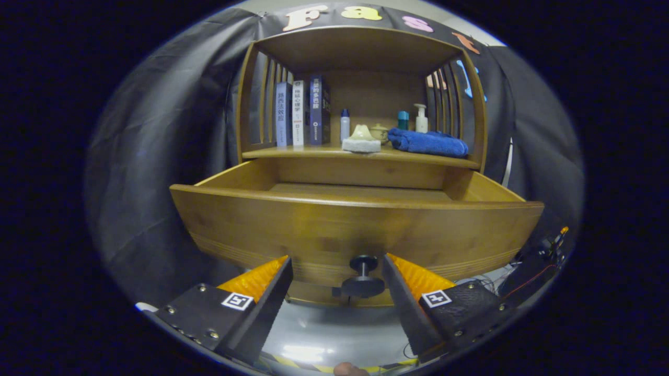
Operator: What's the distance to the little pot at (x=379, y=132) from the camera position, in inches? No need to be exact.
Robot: 20 in
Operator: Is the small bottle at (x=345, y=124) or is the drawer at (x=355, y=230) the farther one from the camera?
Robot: the small bottle
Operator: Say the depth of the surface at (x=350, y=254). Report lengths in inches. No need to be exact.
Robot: 6 in
